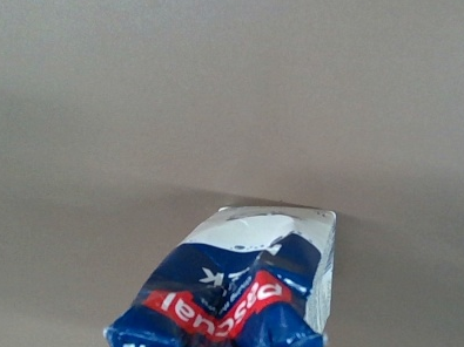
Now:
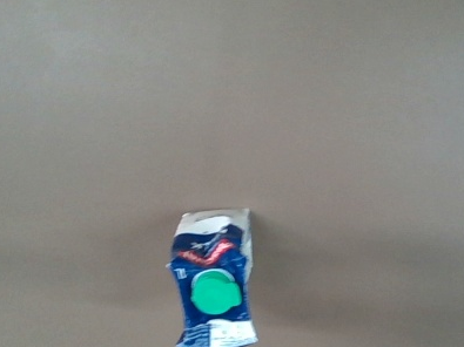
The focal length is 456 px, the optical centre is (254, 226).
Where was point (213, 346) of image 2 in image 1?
out of view
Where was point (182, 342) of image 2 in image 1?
out of view
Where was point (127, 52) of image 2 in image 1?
out of view
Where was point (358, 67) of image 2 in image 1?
out of view
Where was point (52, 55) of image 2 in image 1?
out of view
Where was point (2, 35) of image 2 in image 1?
out of view
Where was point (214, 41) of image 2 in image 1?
out of view
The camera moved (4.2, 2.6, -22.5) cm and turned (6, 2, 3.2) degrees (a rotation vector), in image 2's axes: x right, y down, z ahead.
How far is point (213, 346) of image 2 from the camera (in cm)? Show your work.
Same point in image 1: out of view, so can't triangulate
Estimated depth ≈ 34.9 cm
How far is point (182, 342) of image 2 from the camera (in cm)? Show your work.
Same point in image 1: out of view, so can't triangulate
Estimated depth ≈ 34.3 cm
